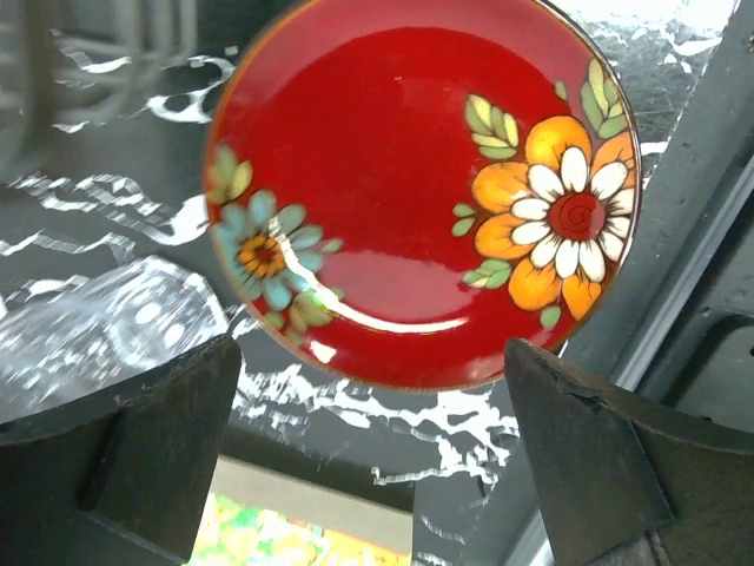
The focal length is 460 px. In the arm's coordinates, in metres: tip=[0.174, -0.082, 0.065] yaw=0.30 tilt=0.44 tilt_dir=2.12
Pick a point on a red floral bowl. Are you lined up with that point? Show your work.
Red floral bowl: pixel (412, 177)
Spot straight below the gripper: (388, 282)
Error right in the image: about 0.009 m
Error up in the image: about 0.044 m
Image right, in the arm's axes = (cos(yaw), sin(yaw)) = (cos(0.30), sin(0.30)) = (0.955, 0.296)
Image up, in the arm's axes = (-sin(yaw), cos(yaw)) = (-0.296, 0.955)
Move = error right * image right + error up * image up = 0.009 * (0.955, 0.296) + 0.044 * (-0.296, 0.955) = (-0.004, 0.045) m
Target = tip + move = (0.174, -0.082) + (-0.004, 0.045) = (0.170, -0.037) m
Length of the move = sqrt((-0.004)^2 + 0.045^2) = 0.045 m
Lined up (within 0.02 m)? 0.045 >= 0.02, so no
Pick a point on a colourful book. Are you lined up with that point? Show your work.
Colourful book: pixel (305, 538)
Spot straight below the gripper: (388, 282)
Error right in the image: about -0.042 m
Error up in the image: about -0.152 m
Image right, in the arm's axes = (cos(yaw), sin(yaw)) = (cos(0.30), sin(0.30)) = (0.955, 0.296)
Image up, in the arm's axes = (-sin(yaw), cos(yaw)) = (-0.296, 0.955)
Move = error right * image right + error up * image up = -0.042 * (0.955, 0.296) + (-0.152) * (-0.296, 0.955) = (0.005, -0.158) m
Target = tip + move = (0.174, -0.082) + (0.005, -0.158) = (0.179, -0.240) m
Length of the move = sqrt(0.005^2 + (-0.158)^2) = 0.158 m
Lined up (within 0.02 m)? 0.158 >= 0.02, so no
